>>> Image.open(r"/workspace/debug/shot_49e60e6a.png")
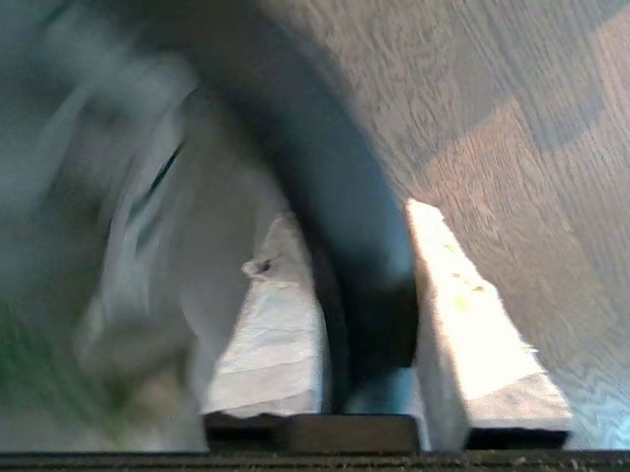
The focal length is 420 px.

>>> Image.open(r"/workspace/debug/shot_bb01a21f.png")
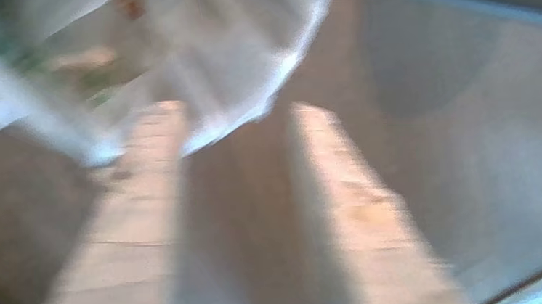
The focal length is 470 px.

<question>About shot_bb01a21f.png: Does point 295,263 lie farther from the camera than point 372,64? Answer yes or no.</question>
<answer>Yes.</answer>
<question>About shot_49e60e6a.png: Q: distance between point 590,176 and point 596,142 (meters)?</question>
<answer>0.04</answer>
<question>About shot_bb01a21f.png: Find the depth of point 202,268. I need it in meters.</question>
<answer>0.72</answer>
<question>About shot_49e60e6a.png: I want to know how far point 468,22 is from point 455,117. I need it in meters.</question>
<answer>0.09</answer>
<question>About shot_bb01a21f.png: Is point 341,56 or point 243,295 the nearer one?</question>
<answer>point 341,56</answer>
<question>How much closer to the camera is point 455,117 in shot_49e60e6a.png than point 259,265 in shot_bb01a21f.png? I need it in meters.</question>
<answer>0.30</answer>
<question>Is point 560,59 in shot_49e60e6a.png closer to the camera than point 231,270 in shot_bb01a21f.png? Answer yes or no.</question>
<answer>Yes.</answer>
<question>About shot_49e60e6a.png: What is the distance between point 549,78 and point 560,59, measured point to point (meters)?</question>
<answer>0.02</answer>
